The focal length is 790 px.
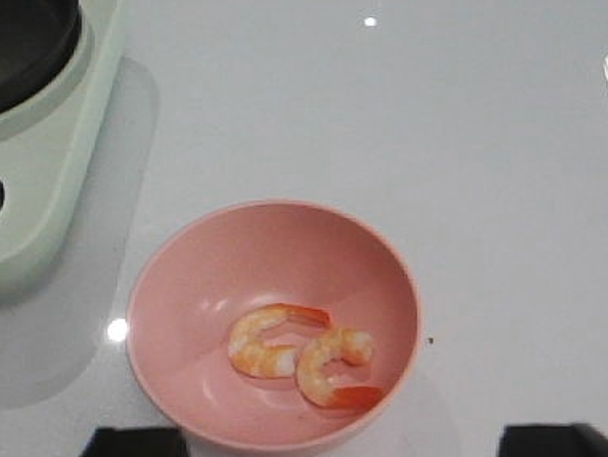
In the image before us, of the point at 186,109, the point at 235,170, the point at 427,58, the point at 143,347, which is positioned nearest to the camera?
the point at 143,347

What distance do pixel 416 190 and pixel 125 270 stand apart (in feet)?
0.588

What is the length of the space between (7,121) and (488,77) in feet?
1.020

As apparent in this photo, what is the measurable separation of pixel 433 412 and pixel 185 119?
25.2 cm

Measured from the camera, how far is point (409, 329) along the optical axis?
35.9 centimetres

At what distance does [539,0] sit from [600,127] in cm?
13.3

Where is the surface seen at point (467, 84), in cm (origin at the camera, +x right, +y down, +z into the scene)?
(11.2, -9.8, 54.4)

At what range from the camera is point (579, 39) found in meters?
0.573

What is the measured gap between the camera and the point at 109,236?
0.460 m

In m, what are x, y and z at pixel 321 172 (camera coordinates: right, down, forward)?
(0.011, -0.035, 0.493)

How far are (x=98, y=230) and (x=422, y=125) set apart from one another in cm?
21.5

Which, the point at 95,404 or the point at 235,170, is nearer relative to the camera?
the point at 95,404

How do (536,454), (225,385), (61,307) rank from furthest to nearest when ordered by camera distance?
(61,307) → (225,385) → (536,454)

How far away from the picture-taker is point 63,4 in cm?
48.0

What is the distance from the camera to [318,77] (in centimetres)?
54.7

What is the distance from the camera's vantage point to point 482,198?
18.89 inches

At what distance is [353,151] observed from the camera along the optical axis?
0.504 m

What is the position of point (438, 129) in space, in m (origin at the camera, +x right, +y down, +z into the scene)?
(0.088, -0.065, 0.516)

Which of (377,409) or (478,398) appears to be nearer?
(377,409)

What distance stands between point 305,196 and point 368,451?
0.548 feet

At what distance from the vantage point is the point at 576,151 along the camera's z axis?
50.4 centimetres

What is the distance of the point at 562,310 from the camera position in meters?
0.428
